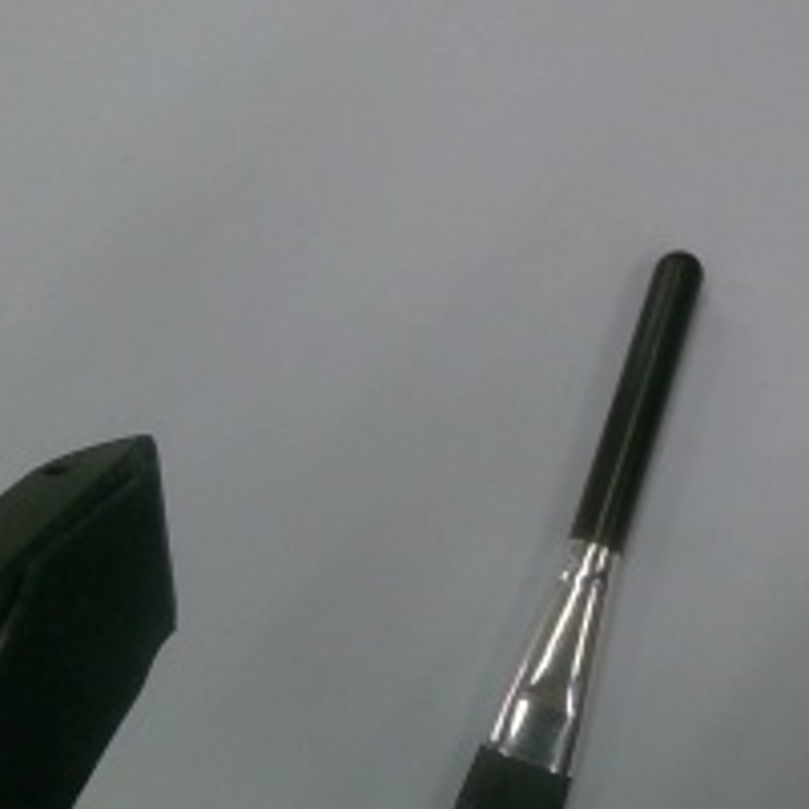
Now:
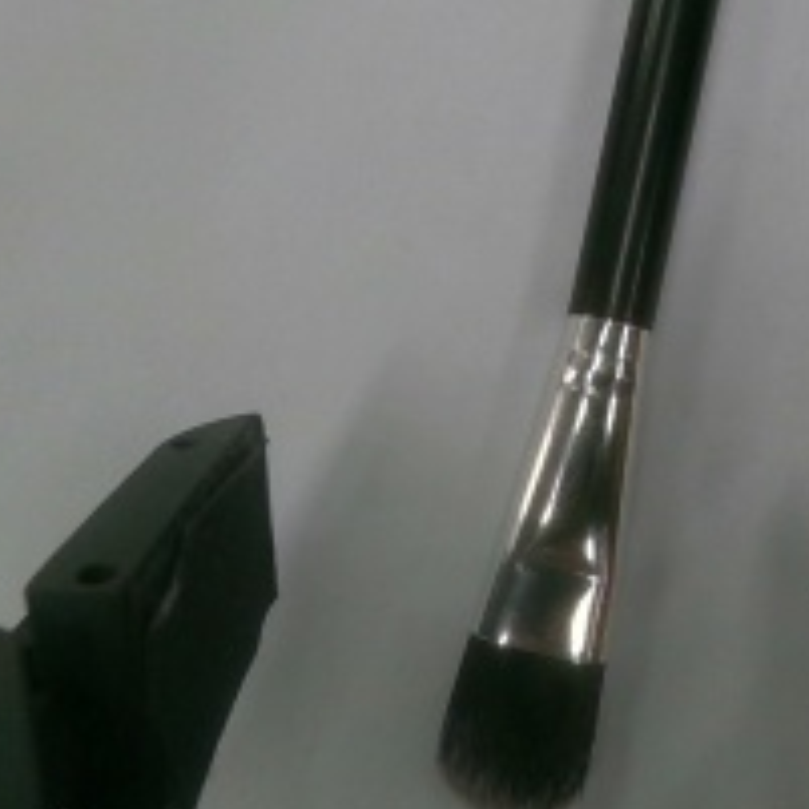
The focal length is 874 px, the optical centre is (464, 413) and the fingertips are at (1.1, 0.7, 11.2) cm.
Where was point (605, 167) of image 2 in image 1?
[602, 446]
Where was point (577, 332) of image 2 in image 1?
[572, 549]
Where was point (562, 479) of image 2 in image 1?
[554, 644]
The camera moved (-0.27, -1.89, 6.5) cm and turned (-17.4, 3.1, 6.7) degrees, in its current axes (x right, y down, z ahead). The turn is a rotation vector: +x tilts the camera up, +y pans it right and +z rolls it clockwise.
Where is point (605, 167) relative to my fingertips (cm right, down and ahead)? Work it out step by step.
Same point in image 1: (602, 446)
Lens distortion: small
Corrected for the turn = (602, 446) rotated by (17.4, -3.1, -6.7) degrees = (545, 162)
Parallax in x = 545 - 605 = -60 px
Pixels from centre = 545 - 464 = 81 px
Depth = (focal length * move right - pixels from centre * move ahead) / parallax = (874 * (-0.27) - 81 * 6.5) / (-60) = (-235.98 - 526.5) / (-60) = -762.48 / (-60) = 12.7 cm
Right of the camera = (x - centre x) * depth / focal length = (605 - 464) * 12.7 / 874 = 2.0 cm
Down from the camera = (y - centre y) * depth / focal length = (167 - 413) * 12.7 / 874 = -3.6 cm
From the fingertips = (right, down, depth) - fingertips = (2.0, -3.6, 12.7) - (1.1, 0.7, 11.2) = (0.9, -4.3, 1.5) cm
Between the fingers? no
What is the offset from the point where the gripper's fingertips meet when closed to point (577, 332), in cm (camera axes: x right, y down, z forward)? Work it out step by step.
Same point in image 1: (572, 549)
Lens distortion: small
Corrected for the turn = (572, 549) rotated by (17.4, -3.1, -6.7) degrees = (524, 271)
Parallax in y = 271 - 332 = -61 px
Pixels from centre = 271 - 413 = -142 px
Depth = (focal length * move down - pixels from centre * move ahead) / parallax = (874 * (-1.89) - (-142) * 6.5) / (-61) = (-1651.86 - (-923)) / (-61) = -728.86 / (-61) = 11.9 cm
Right of the camera = (x - centre x) * depth / focal length = (577 - 464) * 11.9 / 874 = 1.5 cm
Down from the camera = (y - centre y) * depth / focal length = (332 - 413) * 11.9 / 874 = -1.1 cm
From the fingertips = (right, down, depth) - fingertips = (1.5, -1.1, 11.9) - (1.1, 0.7, 11.2) = (0.4, -1.8, 0.7) cm
Between the fingers? maybe
